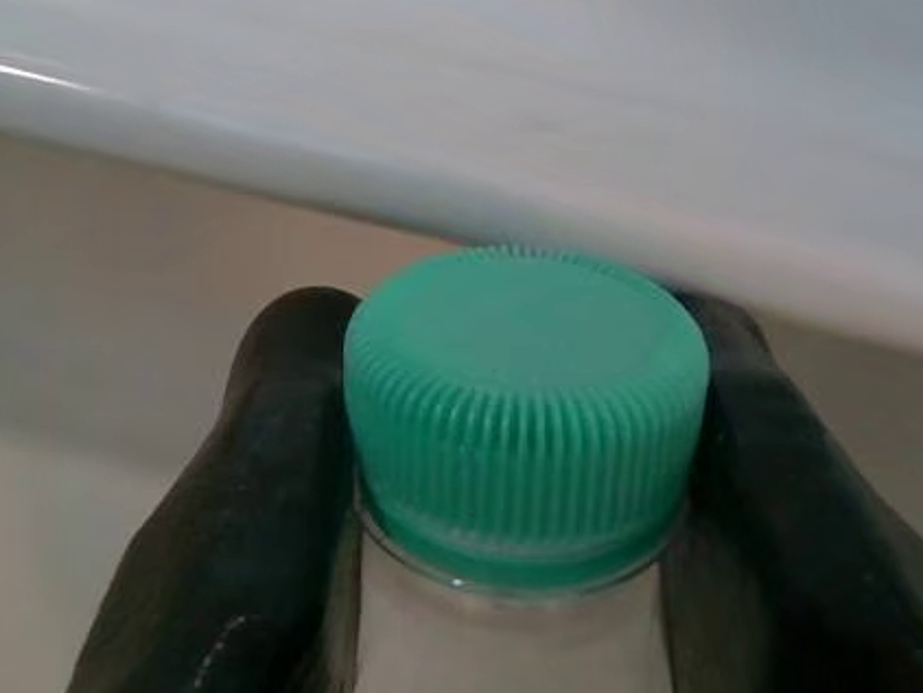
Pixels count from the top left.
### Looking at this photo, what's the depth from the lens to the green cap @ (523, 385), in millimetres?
From where the picture was taken, the green cap @ (523, 385) is about 66 mm away.

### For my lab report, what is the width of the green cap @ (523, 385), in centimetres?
The green cap @ (523, 385) is roughly 2.8 cm across.

